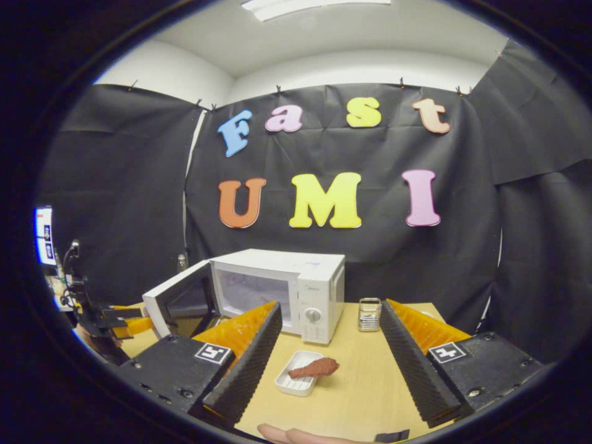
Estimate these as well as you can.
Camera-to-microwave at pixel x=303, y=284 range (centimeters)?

~47.4 cm

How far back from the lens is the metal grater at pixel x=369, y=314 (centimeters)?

~58.2 cm

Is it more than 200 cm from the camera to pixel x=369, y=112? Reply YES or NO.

NO

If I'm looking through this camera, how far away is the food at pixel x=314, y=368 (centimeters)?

~28.1 cm

